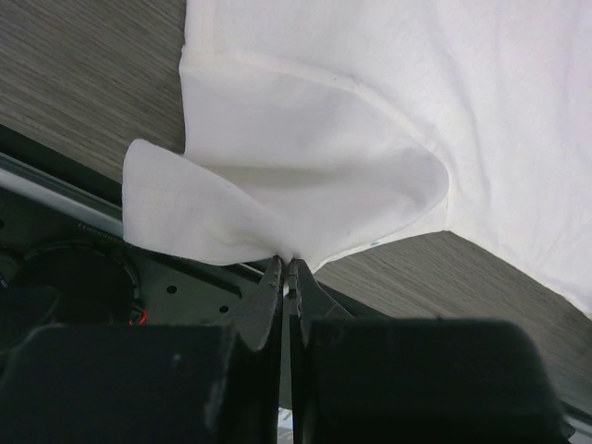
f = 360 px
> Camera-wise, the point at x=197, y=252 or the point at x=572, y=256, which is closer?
the point at x=197, y=252
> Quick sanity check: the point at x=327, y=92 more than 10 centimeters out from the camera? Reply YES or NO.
YES
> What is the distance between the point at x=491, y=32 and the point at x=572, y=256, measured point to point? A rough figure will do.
25 centimeters
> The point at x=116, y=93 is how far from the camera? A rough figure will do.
19 centimeters
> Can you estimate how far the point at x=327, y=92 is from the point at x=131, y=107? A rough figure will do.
11 centimeters
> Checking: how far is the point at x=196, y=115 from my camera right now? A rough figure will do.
20 centimeters
